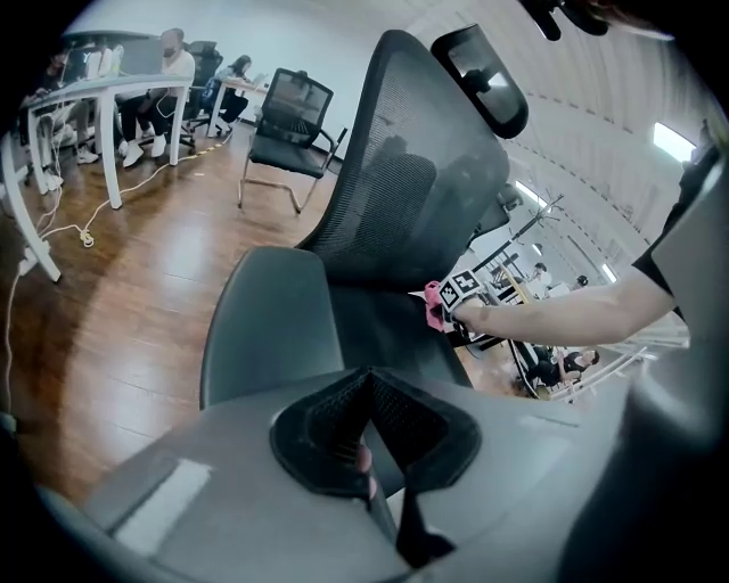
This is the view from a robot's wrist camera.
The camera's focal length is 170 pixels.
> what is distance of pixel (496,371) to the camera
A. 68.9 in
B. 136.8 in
A.
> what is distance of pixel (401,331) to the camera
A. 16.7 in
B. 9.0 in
A.
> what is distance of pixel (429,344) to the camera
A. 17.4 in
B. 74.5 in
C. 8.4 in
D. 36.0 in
A.
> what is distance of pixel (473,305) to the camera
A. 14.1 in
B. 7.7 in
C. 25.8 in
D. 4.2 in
A.
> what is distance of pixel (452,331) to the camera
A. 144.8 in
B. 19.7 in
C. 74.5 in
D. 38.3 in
B.
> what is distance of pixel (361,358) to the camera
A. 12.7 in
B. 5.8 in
A.
